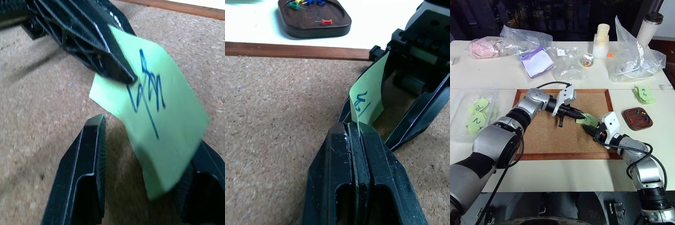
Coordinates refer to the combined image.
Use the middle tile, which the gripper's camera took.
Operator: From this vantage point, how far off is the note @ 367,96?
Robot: Roughly 4.6 inches.
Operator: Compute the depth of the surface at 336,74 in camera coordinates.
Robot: Roughly 6.9 inches.
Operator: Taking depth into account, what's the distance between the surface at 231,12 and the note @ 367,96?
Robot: Roughly 8.9 inches.
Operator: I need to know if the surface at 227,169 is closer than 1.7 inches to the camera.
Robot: No.
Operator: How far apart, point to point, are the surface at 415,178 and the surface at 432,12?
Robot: Roughly 4.5 inches.
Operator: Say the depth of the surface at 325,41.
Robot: Roughly 8.7 inches.
